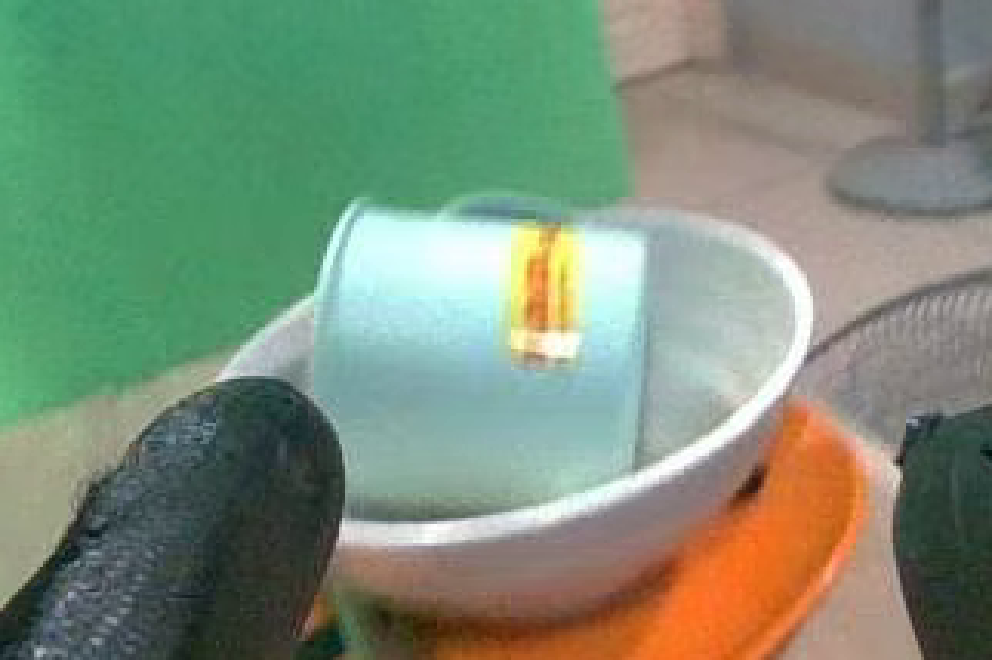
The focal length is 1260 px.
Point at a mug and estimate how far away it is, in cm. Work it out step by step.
Pixel: (482, 331)
Endpoints: (312, 359), (645, 359)
Span in the image = 645 - 312 = 333 px
True span ≈ 8.1 cm
Depth = focal length * true span / span in the image = 1260 * 8.1 / 333 = 30.6 cm
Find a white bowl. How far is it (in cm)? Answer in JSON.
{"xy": [728, 291], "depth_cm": 34.6}
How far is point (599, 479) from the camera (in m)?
0.304
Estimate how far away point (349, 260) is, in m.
0.311
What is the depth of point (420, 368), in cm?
30.0
